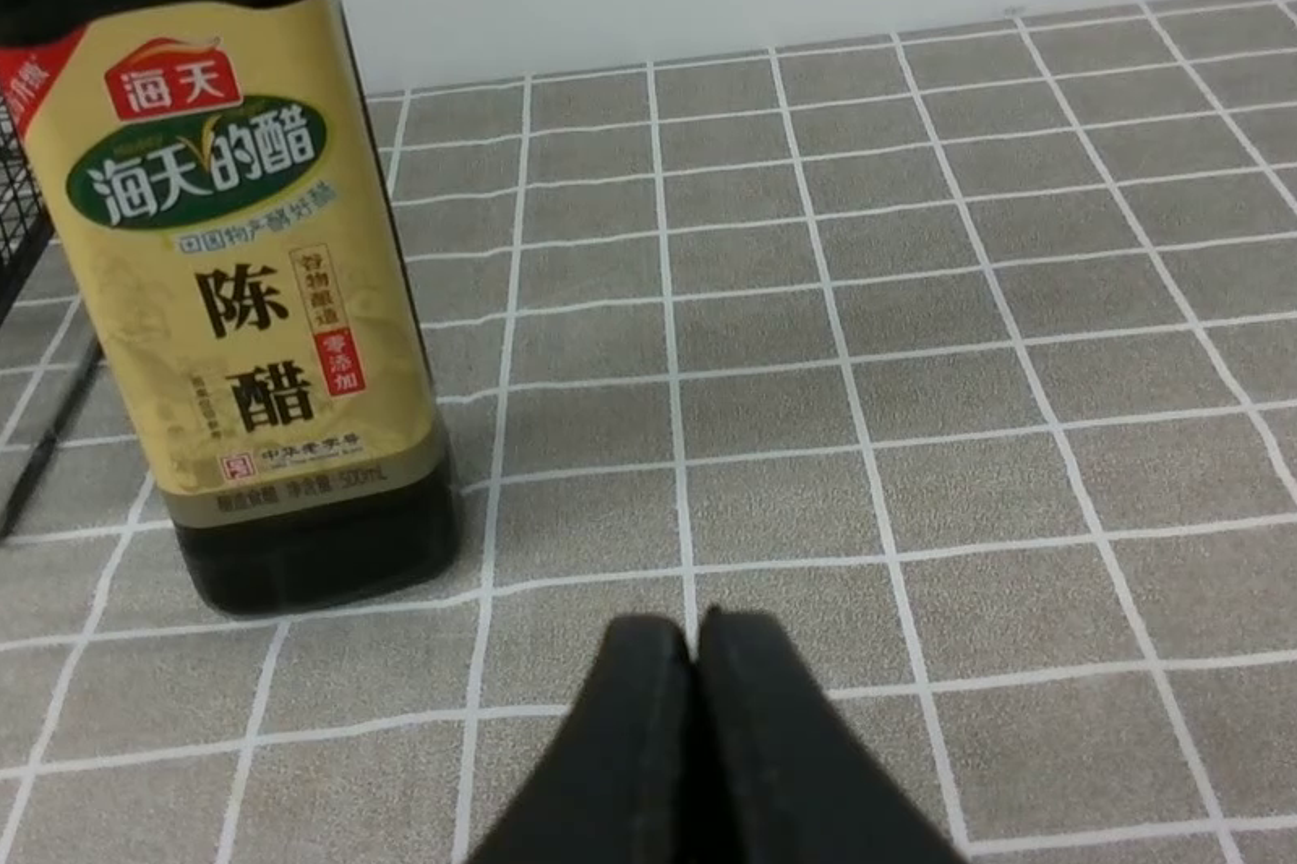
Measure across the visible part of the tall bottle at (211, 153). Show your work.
Actual size ~ 6.7 cm
Opposite edges: (43, 199), (369, 110)
Size in the image = sqrt((369 - 43)**2 + (199 - 110)**2) = 338 px
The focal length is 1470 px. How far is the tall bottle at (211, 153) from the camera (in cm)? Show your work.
Distance = focal length * actual size / size in the image = 1470 * 6.7 / 338 = 29.1 cm
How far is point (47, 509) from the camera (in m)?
0.405
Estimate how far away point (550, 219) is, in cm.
49.8
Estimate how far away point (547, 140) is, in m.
0.542
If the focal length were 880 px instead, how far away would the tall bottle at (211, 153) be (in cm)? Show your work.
Distance = focal length * actual size / size in the image = 880 * 6.7 / 338 = 17.4 cm
